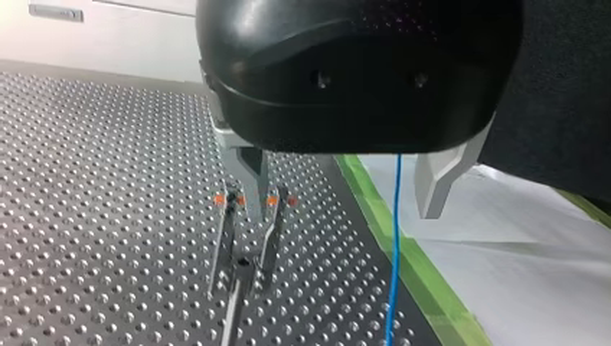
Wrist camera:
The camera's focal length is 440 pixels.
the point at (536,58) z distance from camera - 73 cm.
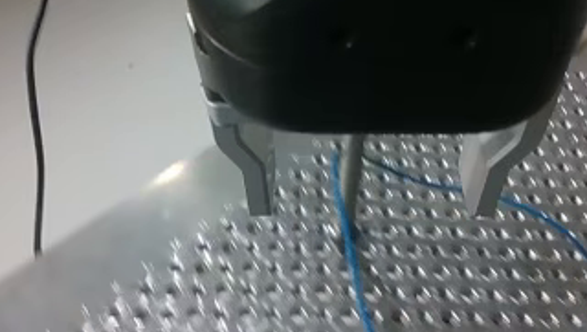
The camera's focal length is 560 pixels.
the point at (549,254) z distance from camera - 34 cm.
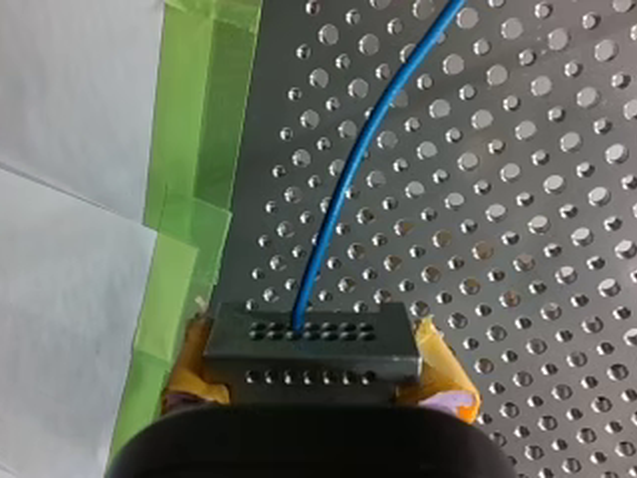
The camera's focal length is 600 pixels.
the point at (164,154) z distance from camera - 33 cm.
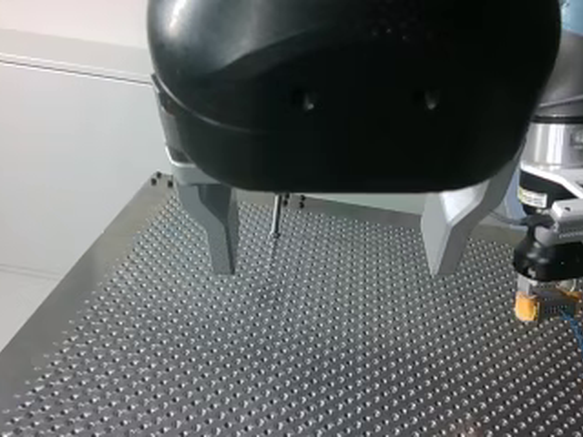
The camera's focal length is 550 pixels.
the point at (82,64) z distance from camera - 145 cm.
